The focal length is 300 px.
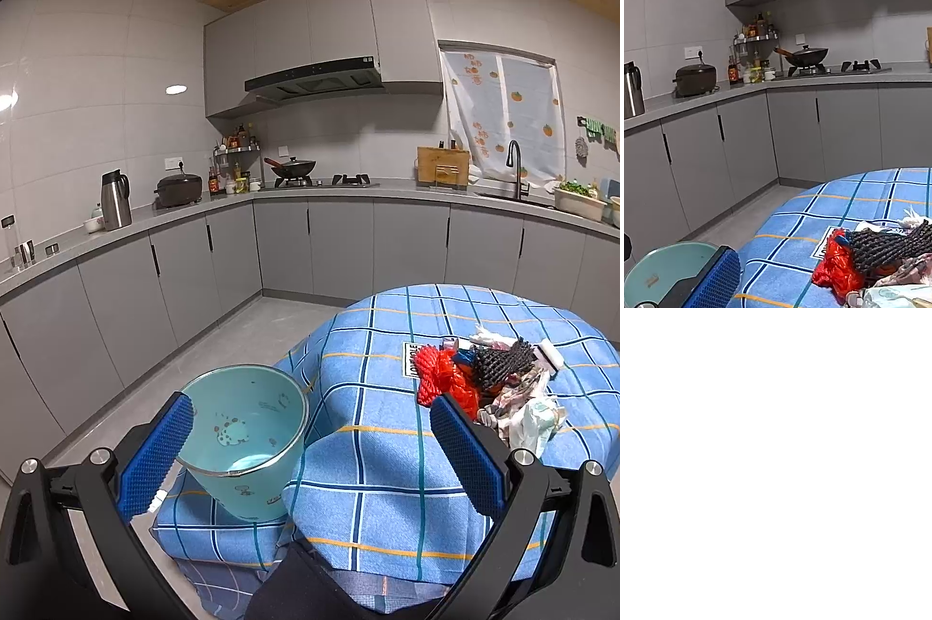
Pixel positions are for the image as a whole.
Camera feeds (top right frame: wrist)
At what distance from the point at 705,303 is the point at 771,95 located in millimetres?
2021

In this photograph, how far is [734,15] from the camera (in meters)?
2.457

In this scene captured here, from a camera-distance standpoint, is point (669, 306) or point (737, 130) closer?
point (669, 306)

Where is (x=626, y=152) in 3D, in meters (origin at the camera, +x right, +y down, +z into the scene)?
(-0.738, -0.011, 1.322)

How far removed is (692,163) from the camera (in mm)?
1654

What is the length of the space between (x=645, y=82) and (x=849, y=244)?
6.497 ft

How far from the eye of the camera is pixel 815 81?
1.778 meters

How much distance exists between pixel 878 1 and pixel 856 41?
0.353m

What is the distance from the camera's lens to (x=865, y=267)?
322 millimetres

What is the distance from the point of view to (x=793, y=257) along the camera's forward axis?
1.491ft

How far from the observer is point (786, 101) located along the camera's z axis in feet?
6.538

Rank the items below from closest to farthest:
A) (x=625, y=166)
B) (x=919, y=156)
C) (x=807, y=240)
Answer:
(x=807, y=240), (x=625, y=166), (x=919, y=156)

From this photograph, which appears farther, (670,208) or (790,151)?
(790,151)

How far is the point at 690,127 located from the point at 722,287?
160.0 cm

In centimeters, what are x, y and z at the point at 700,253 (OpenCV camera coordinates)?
(-16.6, 19.6, 58.1)

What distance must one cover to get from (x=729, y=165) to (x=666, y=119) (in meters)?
0.533

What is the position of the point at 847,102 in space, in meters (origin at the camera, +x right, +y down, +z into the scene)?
(0.399, -0.304, 1.719)

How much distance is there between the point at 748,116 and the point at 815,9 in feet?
3.503

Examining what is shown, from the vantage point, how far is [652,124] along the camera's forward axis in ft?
4.690

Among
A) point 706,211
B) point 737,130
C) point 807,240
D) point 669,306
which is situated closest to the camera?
point 669,306

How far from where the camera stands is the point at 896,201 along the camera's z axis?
568mm

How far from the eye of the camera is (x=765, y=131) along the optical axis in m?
2.106

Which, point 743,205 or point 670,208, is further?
point 743,205
